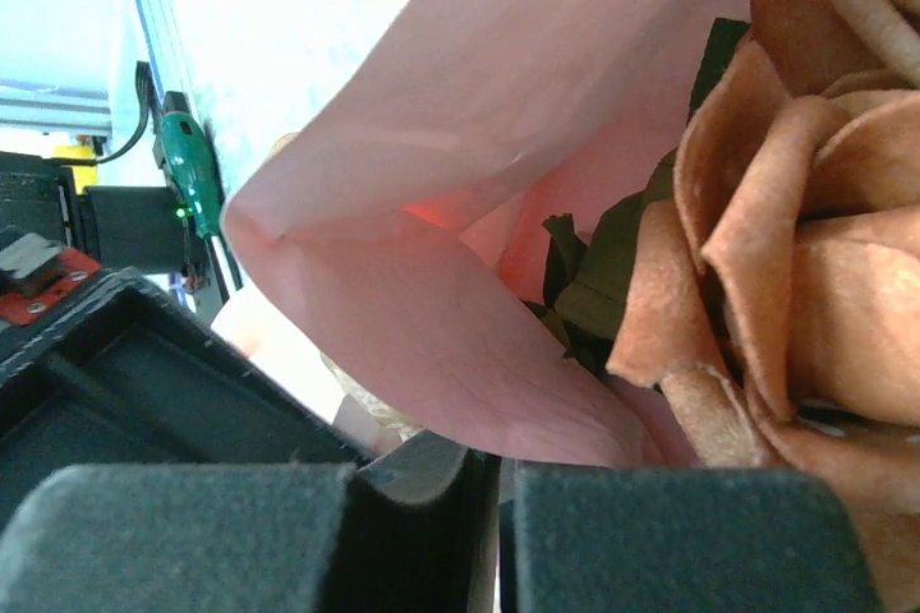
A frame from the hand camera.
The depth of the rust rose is 63 millimetres.
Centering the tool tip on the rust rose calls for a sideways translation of 41 millimetres right.
